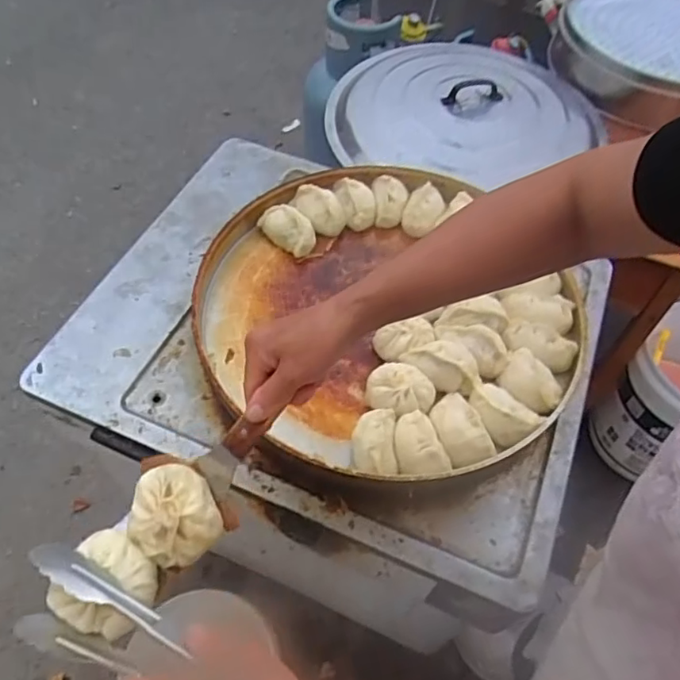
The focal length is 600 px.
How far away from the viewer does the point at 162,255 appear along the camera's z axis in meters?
1.00

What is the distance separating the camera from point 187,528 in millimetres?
507

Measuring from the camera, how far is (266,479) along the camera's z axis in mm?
775

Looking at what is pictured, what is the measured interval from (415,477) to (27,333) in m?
1.46

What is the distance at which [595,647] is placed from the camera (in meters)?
0.44

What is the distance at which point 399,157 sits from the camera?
122.1 cm

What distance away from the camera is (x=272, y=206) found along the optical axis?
0.96 metres

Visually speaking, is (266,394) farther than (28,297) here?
No

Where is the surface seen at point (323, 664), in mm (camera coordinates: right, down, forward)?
(-35, 684, 1271)

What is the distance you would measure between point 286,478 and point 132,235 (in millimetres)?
1489

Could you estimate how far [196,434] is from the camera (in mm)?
820

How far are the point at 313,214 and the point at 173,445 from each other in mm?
423

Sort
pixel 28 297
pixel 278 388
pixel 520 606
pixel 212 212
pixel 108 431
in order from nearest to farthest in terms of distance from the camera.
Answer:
1. pixel 278 388
2. pixel 520 606
3. pixel 108 431
4. pixel 212 212
5. pixel 28 297

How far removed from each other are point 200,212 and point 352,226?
11.07 inches

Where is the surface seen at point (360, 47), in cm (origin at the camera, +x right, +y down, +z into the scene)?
(4.9, -69.2, 140.8)

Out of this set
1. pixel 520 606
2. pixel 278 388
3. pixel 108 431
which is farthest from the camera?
pixel 108 431

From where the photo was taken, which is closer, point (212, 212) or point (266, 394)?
point (266, 394)

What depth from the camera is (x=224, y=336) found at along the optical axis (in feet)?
2.84

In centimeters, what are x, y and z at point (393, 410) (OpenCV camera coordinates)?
(6.8, 9.0, 76.5)

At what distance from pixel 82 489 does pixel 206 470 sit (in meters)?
1.08

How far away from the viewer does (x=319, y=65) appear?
1.50 meters

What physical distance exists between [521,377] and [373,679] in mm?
838

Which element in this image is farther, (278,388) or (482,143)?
(482,143)
